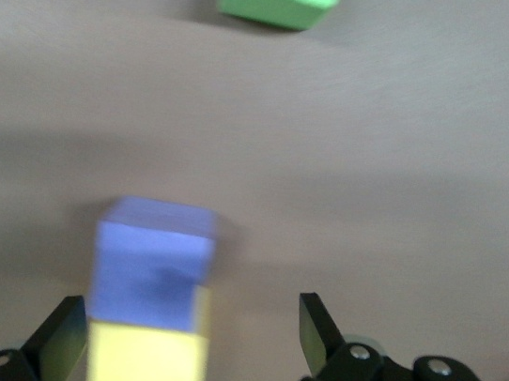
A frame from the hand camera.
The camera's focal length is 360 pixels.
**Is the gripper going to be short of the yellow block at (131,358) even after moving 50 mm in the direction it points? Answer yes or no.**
No.

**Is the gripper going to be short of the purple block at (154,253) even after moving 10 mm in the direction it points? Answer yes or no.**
Yes.

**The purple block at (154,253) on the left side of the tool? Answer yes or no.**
Yes.

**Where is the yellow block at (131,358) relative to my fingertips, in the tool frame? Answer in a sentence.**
It's 36 mm left, 48 mm down and 28 mm forward in the gripper's frame.

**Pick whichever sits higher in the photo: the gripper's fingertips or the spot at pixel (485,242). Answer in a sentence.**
In the photo, the spot at pixel (485,242) appears higher than the gripper's fingertips.

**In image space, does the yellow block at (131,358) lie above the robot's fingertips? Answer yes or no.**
No.

